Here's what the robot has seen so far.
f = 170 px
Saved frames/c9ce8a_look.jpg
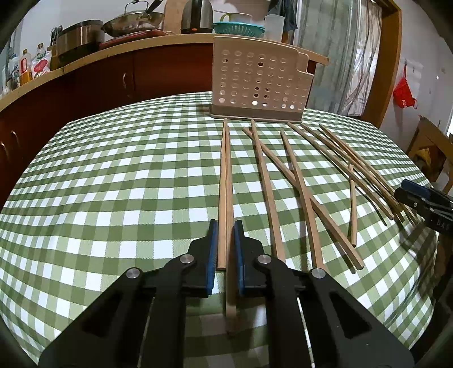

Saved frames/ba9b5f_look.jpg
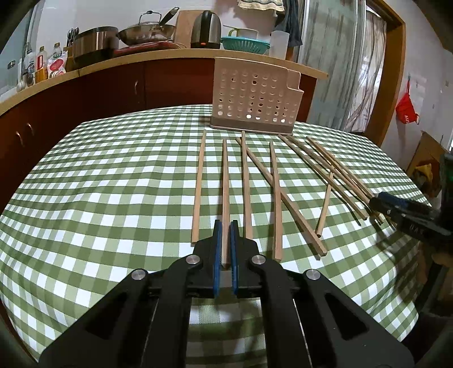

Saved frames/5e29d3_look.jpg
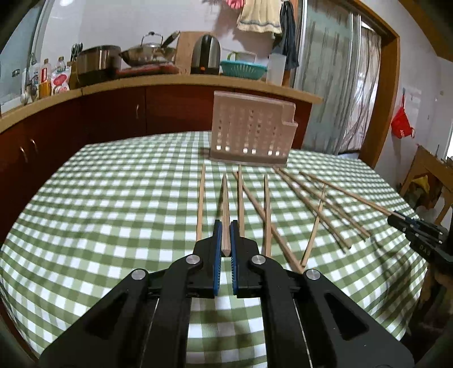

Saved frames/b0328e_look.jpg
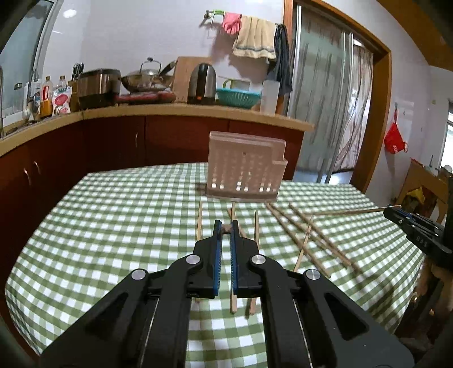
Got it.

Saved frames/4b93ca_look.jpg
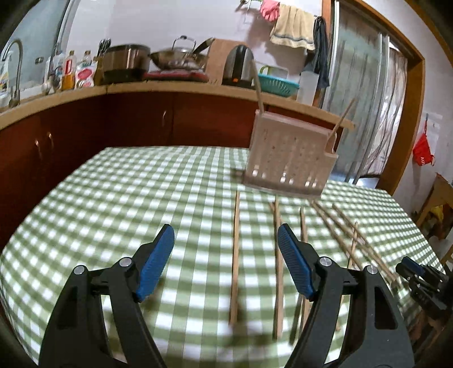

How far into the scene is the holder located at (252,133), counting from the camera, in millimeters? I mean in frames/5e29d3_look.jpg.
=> 338
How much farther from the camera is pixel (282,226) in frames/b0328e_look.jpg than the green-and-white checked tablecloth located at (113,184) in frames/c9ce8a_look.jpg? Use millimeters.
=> 185
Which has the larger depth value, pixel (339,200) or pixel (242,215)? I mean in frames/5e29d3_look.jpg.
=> pixel (339,200)
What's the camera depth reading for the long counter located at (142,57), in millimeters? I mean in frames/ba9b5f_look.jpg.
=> 479
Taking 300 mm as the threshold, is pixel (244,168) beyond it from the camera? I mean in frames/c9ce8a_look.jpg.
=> No
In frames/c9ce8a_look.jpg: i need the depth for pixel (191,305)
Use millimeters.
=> 88
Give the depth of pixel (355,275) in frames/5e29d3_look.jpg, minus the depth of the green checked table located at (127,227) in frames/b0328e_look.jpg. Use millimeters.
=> -121
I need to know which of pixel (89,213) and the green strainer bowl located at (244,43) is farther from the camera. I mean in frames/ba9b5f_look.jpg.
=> green strainer bowl located at (244,43)
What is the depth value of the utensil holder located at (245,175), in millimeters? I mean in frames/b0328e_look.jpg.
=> 384
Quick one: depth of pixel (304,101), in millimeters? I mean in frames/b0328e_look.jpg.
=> 1454
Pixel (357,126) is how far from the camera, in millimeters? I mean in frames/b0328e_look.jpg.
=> 1610
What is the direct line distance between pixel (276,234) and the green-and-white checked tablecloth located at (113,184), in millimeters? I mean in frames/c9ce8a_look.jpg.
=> 164
